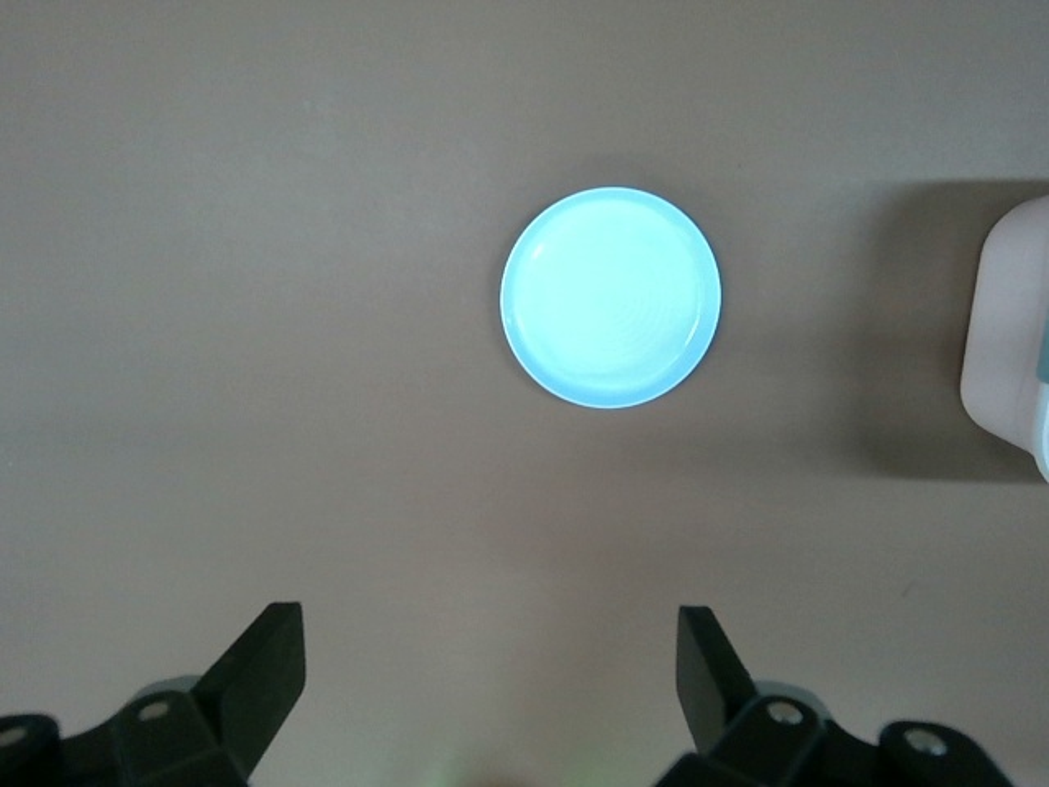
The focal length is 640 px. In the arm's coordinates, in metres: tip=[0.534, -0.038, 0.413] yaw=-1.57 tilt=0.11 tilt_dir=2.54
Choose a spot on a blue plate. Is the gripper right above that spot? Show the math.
Blue plate: at (610, 299)
Going straight down, the gripper lands at: (545, 391)
Gap right in the picture: about 0.056 m
Gap up in the picture: about 0.079 m
Picture right, in the arm's axes = (cos(yaw), sin(yaw)) = (cos(-1.57), sin(-1.57)) = (0.001, -1.000)
Picture up, in the arm's axes = (-sin(yaw), cos(yaw)) = (1.000, 0.001)
Move = gap right * picture right + gap up * picture up = 0.056 * (0.001, -1.000) + 0.079 * (1.000, 0.001) = (0.079, -0.056) m
Goal = tip + move = (0.534, -0.038) + (0.079, -0.056) = (0.613, -0.094) m
Distance to move = sqrt(0.079^2 + (-0.056)^2) = 0.097 m
Lined up (within 0.02 m)? 0.097 >= 0.02, so no
